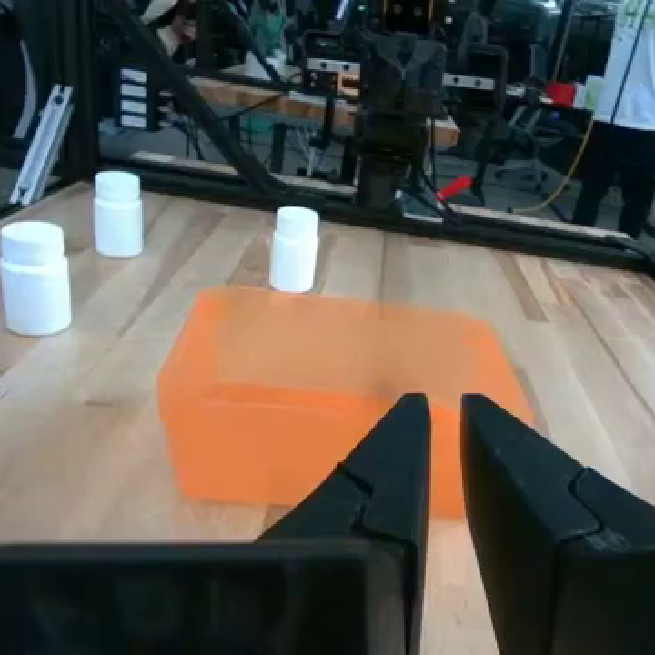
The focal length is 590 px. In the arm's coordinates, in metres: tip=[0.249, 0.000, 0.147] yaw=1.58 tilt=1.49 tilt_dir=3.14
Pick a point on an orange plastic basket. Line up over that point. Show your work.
Orange plastic basket: at (288, 370)
Spot straight below the gripper: below the image
Error right in the image ≈ -0.066 m
Error up in the image ≈ 0.256 m
Image right, in the arm's axes = (cos(yaw), sin(yaw)) = (cos(1.58), sin(1.58)) = (-0.009, 1.000)
Image up, in the arm's axes = (-sin(yaw), cos(yaw)) = (-1.000, -0.009)
Move = error right × image right + error up × image up = -0.066 × (-0.009, 1.000) + 0.256 × (-1.000, -0.009) = (-0.255, -0.068) m
New position = tip + move = (0.249, 0.000) + (-0.255, -0.068) = (-0.006, -0.068) m
Distance to move = √((-0.255)² + (-0.068)²) = 0.264 m
Lined up to begin with (within 0.02 m)? 0.264 ≥ 0.02, so no
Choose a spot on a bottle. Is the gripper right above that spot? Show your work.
Bottle: at (33, 262)
Spot straight below the gripper: below the image
Error right in the image ≈ -0.237 m
Error up in the image ≈ 0.271 m
Image right, in the arm's axes = (cos(yaw), sin(yaw)) = (cos(1.58), sin(1.58)) = (-0.009, 1.000)
Image up, in the arm's axes = (-sin(yaw), cos(yaw)) = (-1.000, -0.009)
Move = error right × image right + error up × image up = -0.237 × (-0.009, 1.000) + 0.271 × (-1.000, -0.009) = (-0.269, -0.239) m
New position = tip + move = (0.249, 0.000) + (-0.269, -0.239) = (-0.020, -0.239) m
Distance to move = √((-0.269)² + (-0.239)²) = 0.360 m
Lined up (within 0.02 m)? 0.360 ≥ 0.02, so no
